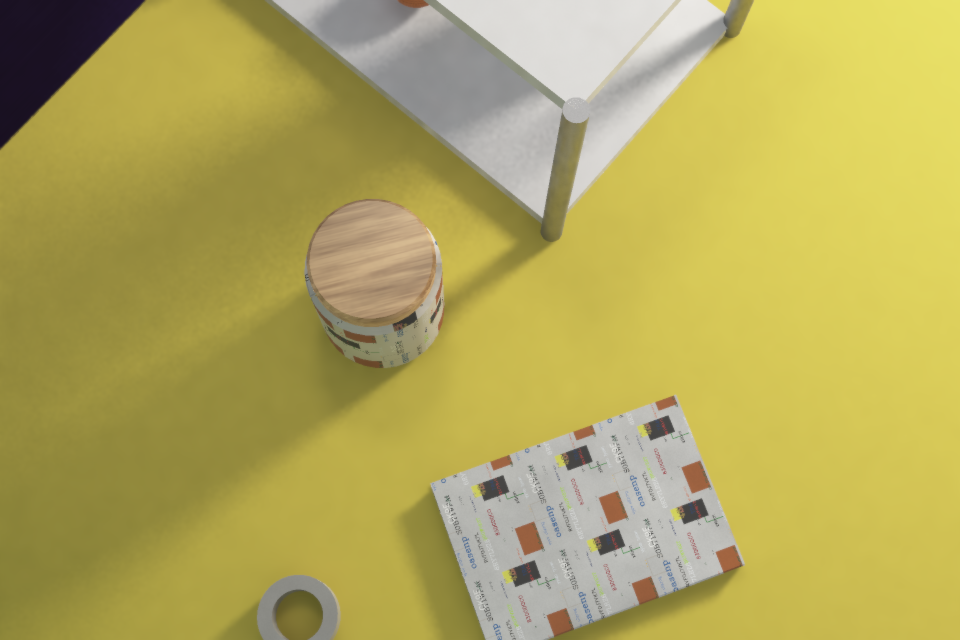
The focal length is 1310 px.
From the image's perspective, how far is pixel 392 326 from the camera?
0.78 metres

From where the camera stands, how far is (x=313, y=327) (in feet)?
2.89

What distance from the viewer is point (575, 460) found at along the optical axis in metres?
0.85

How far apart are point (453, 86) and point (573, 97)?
8.94 inches

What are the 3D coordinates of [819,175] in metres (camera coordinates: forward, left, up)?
(0.911, -0.236, 0.100)

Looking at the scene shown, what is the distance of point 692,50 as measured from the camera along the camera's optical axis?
92.0 cm

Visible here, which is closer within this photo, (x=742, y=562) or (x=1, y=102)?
(x=742, y=562)

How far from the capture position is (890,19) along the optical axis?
94.1 cm

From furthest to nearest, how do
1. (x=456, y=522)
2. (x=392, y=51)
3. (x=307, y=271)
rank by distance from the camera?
1. (x=392, y=51)
2. (x=456, y=522)
3. (x=307, y=271)

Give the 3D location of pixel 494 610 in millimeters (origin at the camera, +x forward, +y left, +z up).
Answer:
(823, -9, -182)

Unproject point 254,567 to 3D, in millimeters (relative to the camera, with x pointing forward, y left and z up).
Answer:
(841, 145, -159)

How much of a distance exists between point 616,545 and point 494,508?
0.266ft

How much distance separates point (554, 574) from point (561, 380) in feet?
0.42

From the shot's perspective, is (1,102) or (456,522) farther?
(1,102)

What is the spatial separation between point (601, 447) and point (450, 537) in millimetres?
113

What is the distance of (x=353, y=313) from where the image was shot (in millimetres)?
761

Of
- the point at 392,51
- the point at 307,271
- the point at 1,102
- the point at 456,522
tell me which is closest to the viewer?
the point at 307,271

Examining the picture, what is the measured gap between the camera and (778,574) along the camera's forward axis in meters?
0.84

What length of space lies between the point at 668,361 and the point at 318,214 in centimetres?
25.8

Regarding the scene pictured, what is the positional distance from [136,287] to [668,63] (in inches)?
15.67

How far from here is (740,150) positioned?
3.002ft

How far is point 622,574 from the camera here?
82.9 centimetres

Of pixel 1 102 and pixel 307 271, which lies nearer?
pixel 307 271
